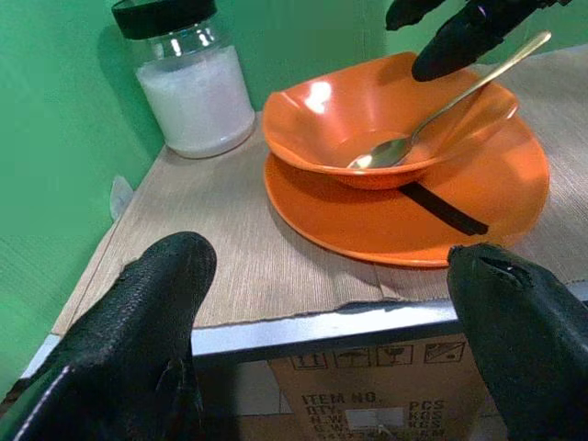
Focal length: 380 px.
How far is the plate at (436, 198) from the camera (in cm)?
26.6
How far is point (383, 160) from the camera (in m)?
0.32
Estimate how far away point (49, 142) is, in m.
0.28
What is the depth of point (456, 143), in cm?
27.3
